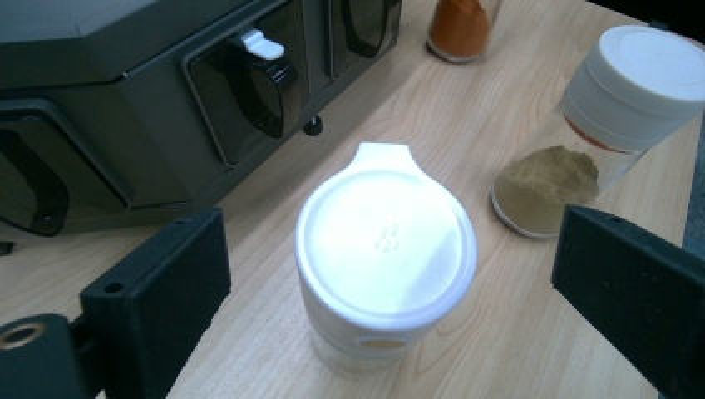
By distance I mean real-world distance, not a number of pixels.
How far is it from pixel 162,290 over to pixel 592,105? 0.233 m.
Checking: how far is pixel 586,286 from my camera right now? 0.087 m.
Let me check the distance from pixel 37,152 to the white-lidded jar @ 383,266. 0.192 m.
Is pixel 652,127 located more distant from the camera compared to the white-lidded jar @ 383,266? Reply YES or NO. YES.
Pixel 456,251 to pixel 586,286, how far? 0.051 m.
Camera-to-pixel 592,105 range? 0.205 m.
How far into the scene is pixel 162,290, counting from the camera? 0.067 m.
